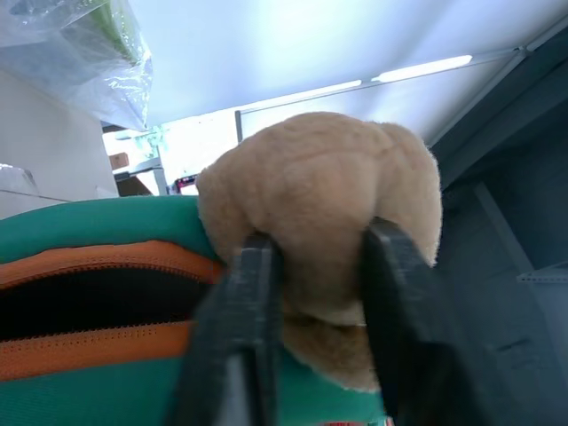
* **measured distance the plush toy located at 319,177 to pixel 267,263:** 0.024 m
* **how much farther pixel 219,202 is than pixel 267,263:** 0.029 m
* **pixel 219,206 to pixel 219,202 dist:** 0.001 m
* **the plush toy located at 319,177 z distance from camera:** 0.082 m
* **measured depth of pixel 219,206:** 0.101 m
* **pixel 363,316 z distance from camera:** 0.083 m
* **pixel 115,241 camera range:** 0.110 m
* **sensor-to-pixel 249,274 distance:** 0.070 m
